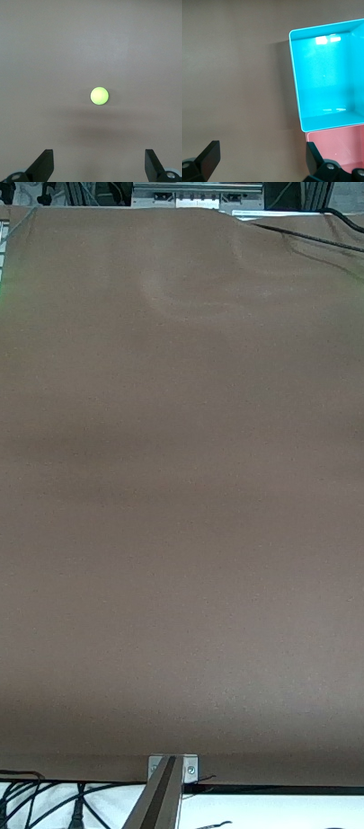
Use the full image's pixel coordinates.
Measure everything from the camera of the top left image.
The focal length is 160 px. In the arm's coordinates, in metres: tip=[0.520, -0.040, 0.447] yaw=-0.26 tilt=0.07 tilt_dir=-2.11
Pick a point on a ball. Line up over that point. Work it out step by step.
Ball: pixel (99, 96)
Spot straight below the gripper: (108, 91)
Gap right in the image ≈ -0.032 m
Gap up in the image ≈ -0.008 m
Image right, in the arm's axes = (cos(yaw), sin(yaw)) = (cos(-0.26), sin(-0.26)) = (0.966, -0.257)
Image up, in the arm's axes = (-sin(yaw), cos(yaw)) = (0.257, 0.966)
Move = gap right × image right + gap up × image up = -0.032 × (0.966, -0.257) + (-0.008) × (0.257, 0.966) = (-0.033, 0.000) m
New position = tip + move = (0.520, -0.040) + (-0.033, 0.000) = (0.487, -0.040) m
Distance to move = √((-0.033)² + 0.000²) = 0.033 m
Lined up already (within 0.02 m)? 0.033 ≥ 0.02, so no
